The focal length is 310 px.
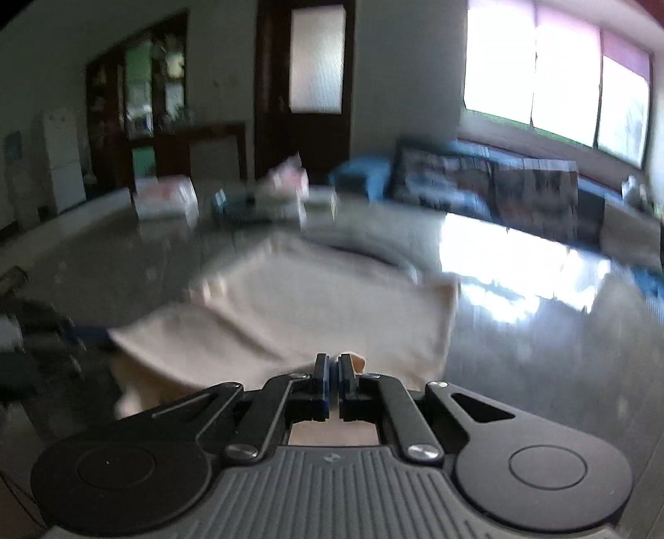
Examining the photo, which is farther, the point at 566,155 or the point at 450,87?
the point at 566,155

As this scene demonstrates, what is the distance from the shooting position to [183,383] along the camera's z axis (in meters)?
0.21

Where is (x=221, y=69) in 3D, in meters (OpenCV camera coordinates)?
(-0.981, -1.948, 2.116)

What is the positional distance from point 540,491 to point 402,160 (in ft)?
6.84

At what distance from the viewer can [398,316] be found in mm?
338

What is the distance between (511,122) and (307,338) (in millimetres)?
2774

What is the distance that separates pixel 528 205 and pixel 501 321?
1736 millimetres

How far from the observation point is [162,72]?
2401mm

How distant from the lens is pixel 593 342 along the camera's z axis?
297 millimetres

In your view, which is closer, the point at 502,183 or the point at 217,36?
the point at 502,183

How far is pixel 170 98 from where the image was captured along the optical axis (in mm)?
2579

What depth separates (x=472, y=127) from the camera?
2.20m

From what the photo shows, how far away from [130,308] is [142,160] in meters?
3.08

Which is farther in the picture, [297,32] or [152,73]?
[152,73]

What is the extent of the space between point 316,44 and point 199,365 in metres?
2.84

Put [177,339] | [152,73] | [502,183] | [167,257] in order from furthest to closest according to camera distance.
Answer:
[152,73]
[502,183]
[167,257]
[177,339]

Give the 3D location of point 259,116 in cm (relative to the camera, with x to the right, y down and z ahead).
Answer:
(-61.8, -147.4, 231.8)

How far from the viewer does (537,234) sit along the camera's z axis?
159.4 centimetres

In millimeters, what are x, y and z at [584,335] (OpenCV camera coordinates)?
(342, 65, 309)

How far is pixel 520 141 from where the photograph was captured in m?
2.08

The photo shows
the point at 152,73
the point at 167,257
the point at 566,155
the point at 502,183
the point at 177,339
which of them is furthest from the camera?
the point at 152,73

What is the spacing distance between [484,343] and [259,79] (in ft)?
8.74

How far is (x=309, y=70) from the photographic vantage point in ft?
7.28
